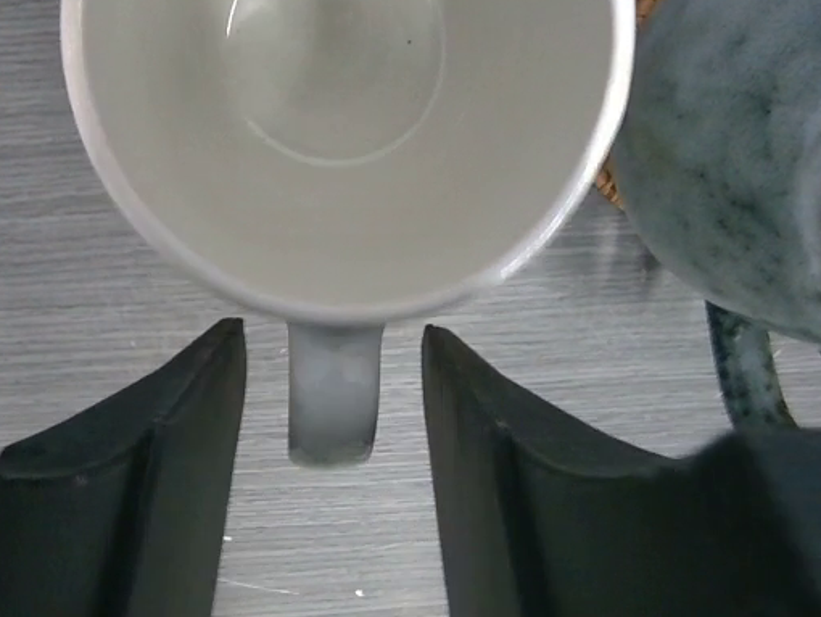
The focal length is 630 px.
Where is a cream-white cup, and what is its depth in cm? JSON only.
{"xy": [348, 82], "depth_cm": 16.6}
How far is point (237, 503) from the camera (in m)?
0.223
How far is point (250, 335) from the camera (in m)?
0.202
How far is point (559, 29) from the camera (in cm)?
9.4
